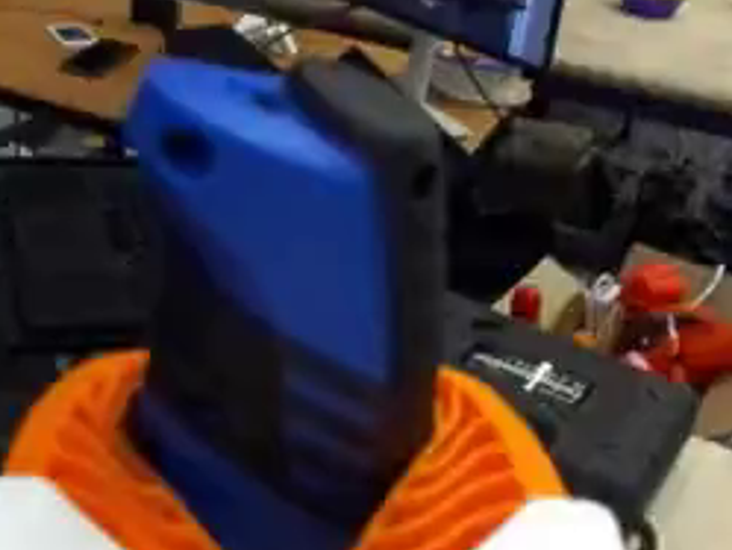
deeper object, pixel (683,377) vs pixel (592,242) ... pixel (592,242)
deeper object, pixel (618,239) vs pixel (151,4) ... pixel (618,239)
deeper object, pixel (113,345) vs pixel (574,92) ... pixel (574,92)
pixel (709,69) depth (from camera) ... 2.24 meters
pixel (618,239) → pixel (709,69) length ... 0.67 meters
